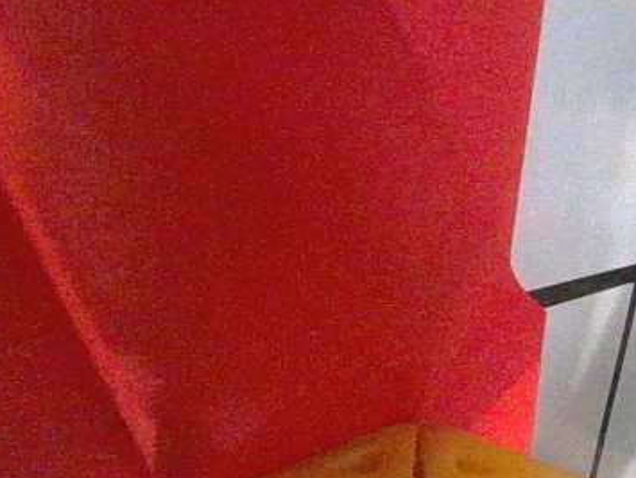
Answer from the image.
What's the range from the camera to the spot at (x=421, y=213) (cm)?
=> 8.5
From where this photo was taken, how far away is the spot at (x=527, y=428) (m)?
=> 0.119
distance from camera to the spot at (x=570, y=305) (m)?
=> 0.125
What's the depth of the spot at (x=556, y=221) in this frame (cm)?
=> 11.3
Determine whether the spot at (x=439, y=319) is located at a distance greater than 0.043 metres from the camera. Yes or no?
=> yes
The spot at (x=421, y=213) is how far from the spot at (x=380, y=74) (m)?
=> 0.019
